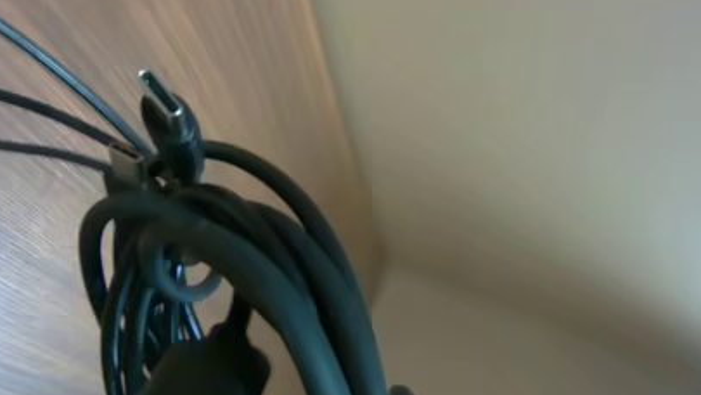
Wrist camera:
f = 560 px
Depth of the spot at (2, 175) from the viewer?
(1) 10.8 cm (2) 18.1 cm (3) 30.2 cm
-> 3
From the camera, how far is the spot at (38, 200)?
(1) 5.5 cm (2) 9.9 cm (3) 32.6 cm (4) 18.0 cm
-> 3
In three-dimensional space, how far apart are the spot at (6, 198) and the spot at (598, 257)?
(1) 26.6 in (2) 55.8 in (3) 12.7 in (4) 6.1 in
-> 1
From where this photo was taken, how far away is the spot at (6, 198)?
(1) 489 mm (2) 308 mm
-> 2
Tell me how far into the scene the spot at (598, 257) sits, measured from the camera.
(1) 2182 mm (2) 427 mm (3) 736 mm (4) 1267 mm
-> 3
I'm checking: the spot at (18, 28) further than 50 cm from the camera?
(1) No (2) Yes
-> 1
